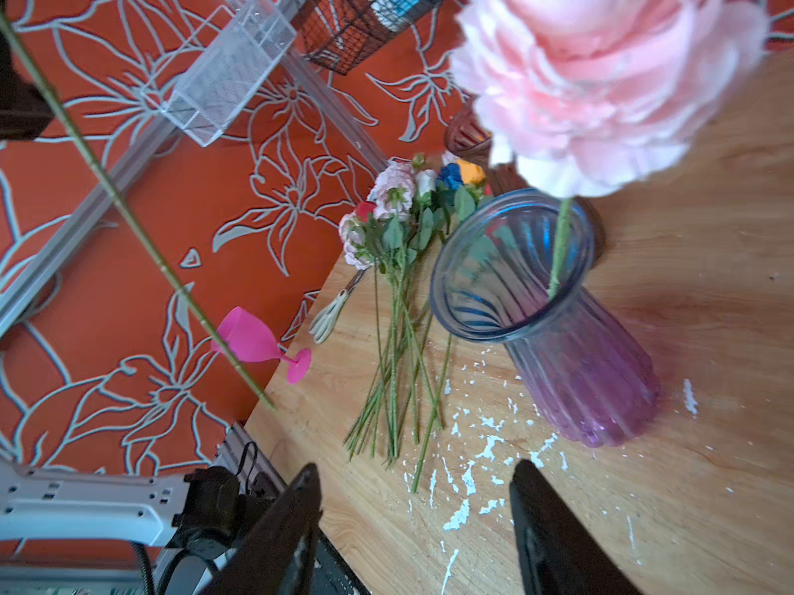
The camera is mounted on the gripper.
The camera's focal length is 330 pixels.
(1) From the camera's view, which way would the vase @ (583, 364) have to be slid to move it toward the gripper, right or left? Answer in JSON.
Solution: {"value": "left"}
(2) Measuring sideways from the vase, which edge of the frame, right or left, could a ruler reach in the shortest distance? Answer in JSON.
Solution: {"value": "right"}
